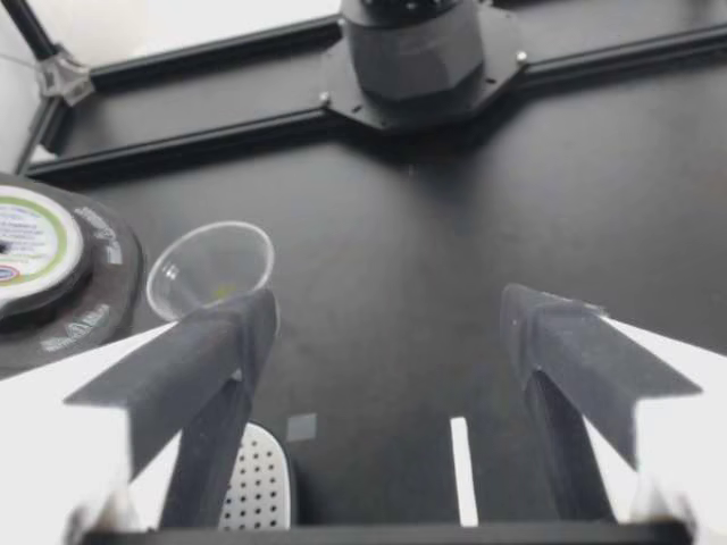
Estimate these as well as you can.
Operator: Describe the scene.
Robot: A gripper's two grey fingers reach over a dark, flat surface with a black frame and a round black base along its far side. A clear round container, a dark disc with a printed label, a pale object with rows of small holes, and a thin white strip are on the surface. A small grey square is also visible near the pale object.
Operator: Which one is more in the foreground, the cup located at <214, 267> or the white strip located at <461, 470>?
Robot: white strip
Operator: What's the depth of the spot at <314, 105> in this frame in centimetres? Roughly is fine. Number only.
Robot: 69
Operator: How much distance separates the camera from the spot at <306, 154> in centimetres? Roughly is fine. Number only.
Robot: 67
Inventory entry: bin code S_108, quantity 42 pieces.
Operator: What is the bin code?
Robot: The bin code is S_108.
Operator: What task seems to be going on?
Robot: The open gripper seems to be positioned over a dark tabletop, perhaps about to pick something up, though the exact task isn't clear.
